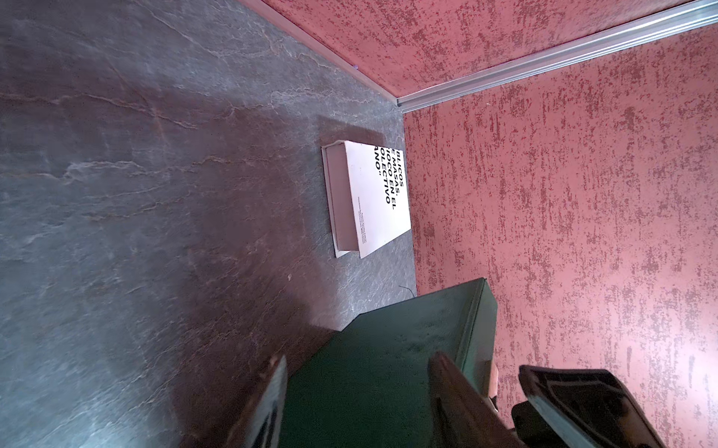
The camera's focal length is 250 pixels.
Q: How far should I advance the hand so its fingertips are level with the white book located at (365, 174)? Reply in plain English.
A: About 0.311 m along the axis.
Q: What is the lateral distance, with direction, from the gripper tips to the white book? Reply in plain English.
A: I'd say 0.014 m to the right.
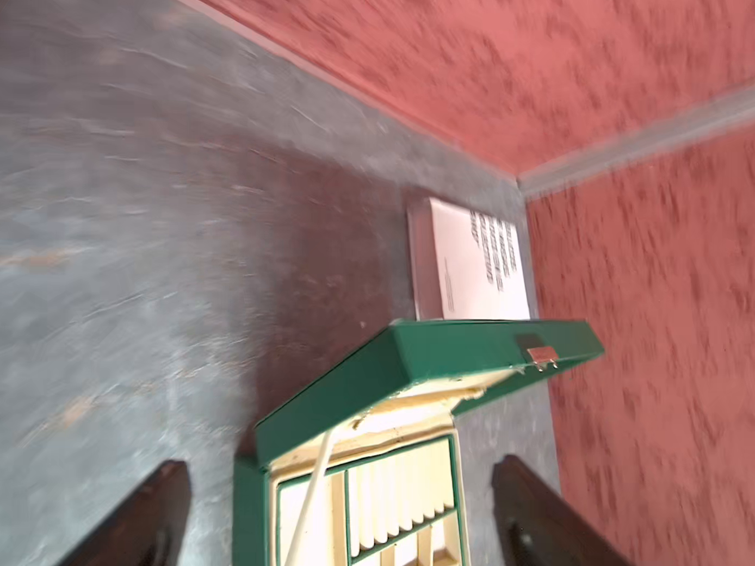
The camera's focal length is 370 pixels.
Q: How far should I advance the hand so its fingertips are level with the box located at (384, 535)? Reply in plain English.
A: About 0.126 m along the axis.
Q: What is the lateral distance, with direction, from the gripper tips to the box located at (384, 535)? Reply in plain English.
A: I'd say 0.040 m to the right.
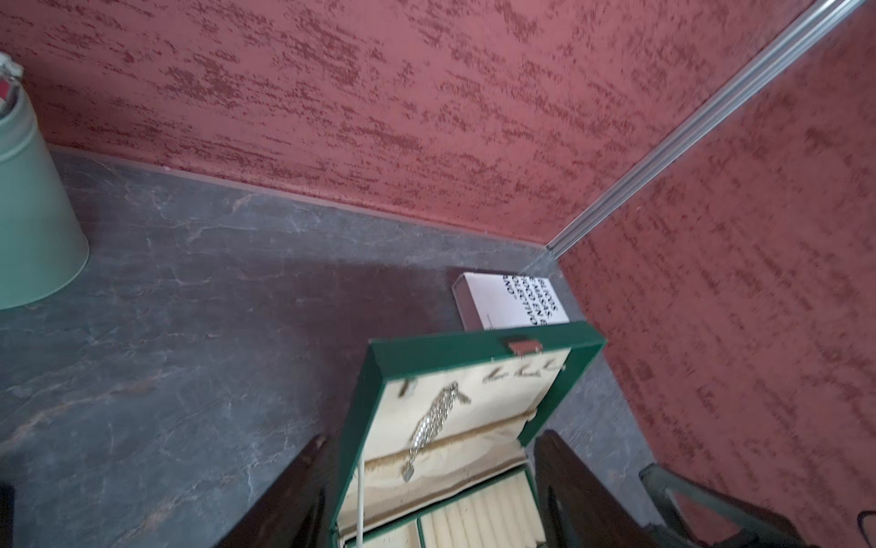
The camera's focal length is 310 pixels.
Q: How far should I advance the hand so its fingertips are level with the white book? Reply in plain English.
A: About 0.376 m along the axis.
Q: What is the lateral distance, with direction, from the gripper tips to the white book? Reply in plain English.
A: I'd say 0.110 m to the right.
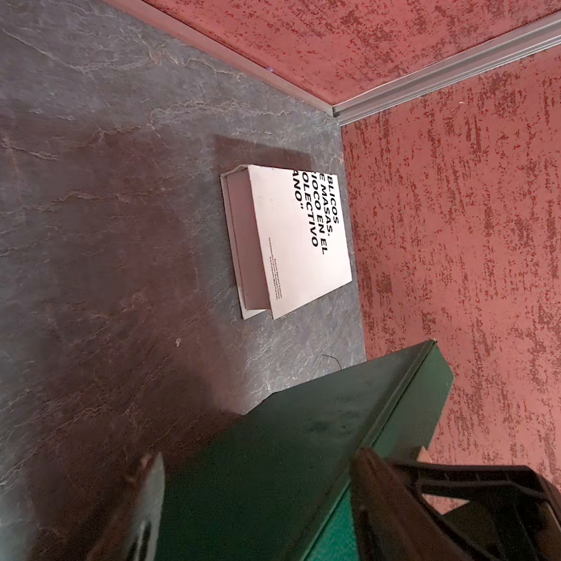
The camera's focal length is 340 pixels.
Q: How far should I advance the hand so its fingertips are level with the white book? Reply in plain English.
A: About 0.322 m along the axis.
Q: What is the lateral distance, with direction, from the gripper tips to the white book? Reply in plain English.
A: I'd say 0.034 m to the right.
